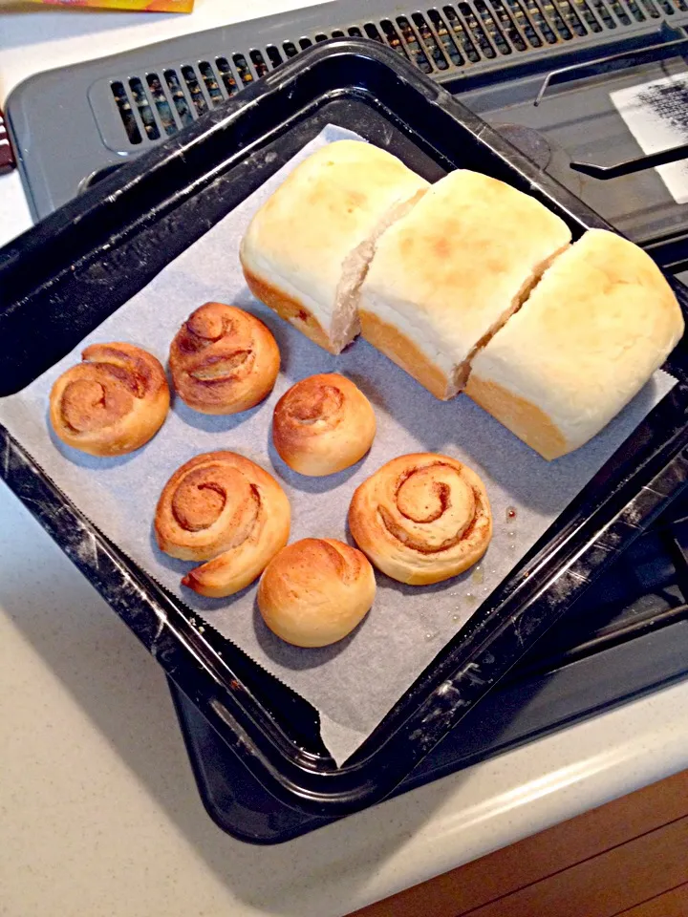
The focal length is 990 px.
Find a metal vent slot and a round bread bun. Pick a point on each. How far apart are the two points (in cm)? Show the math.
Metal vent slot: pixel (126, 112), depth ≈ 68.4 cm
Round bread bun: pixel (222, 521), depth ≈ 54.2 cm
Difference in the image plane ≈ 28.5 cm
Depth difference = 68.4 − 54.2 = 14.2 cm
Total distance = √(difference in the image plane² + depth difference²) = √(28.5² + 14.2²) = 31.8 cm
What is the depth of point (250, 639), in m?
0.542
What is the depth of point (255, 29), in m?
0.710
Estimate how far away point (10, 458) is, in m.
0.570
